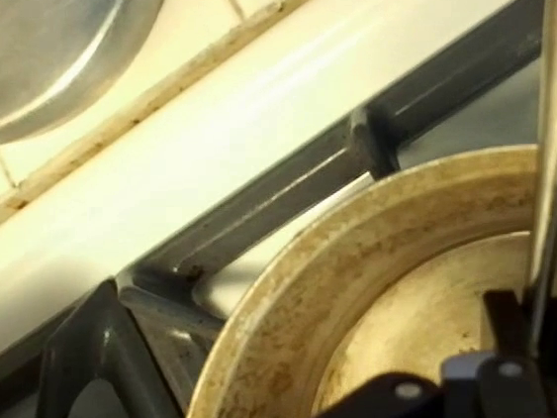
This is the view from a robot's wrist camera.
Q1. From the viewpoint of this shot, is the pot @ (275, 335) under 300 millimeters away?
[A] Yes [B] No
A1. [A]

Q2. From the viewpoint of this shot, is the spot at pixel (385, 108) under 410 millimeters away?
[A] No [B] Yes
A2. [B]

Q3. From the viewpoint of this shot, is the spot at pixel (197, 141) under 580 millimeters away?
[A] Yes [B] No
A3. [A]

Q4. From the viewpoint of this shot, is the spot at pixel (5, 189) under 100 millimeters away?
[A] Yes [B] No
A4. [B]

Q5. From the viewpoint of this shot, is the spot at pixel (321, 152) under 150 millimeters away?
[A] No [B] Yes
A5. [A]

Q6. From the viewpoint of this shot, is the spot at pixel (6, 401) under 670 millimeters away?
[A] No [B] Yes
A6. [B]

